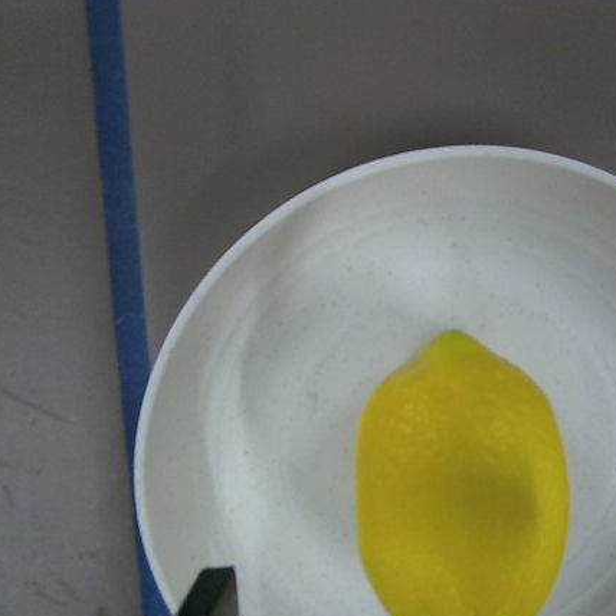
Query: gripper axis vs the lemon: inside 0.88 cm?
Result: No
Query: Find the left/right offset of the plate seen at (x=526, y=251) relative to the tips of the gripper. Reply in plain English.
Result: The off-center distance of the plate from the gripper centerline is 3.2 cm to the right.
Query: How far does the arm still need to advance before the fingertips are even with the lemon? Reply in plain English.
Result: Depth-wise, along the approach, the lemon lies in front of the fingers by 0.9 cm.
Query: Is the plate still farther away than 10 cm along the line the tool tip is pointing?
Result: No
